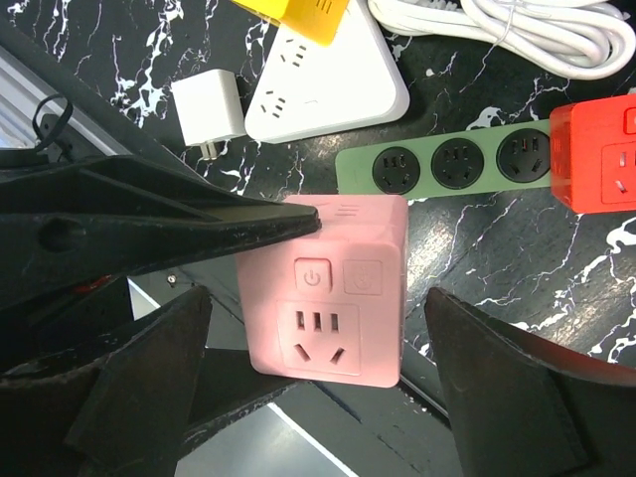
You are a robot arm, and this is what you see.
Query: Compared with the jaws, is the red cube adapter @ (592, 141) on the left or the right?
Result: right
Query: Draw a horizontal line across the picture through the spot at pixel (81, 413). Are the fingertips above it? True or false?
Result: True.
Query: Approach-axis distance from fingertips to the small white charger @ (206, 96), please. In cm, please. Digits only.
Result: 23.4
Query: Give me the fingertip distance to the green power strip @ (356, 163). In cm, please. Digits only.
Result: 18.1
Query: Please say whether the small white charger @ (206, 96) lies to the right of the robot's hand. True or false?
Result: False.
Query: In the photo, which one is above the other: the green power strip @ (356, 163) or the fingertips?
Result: The green power strip @ (356, 163).
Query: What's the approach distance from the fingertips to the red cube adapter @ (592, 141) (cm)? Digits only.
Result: 8.8
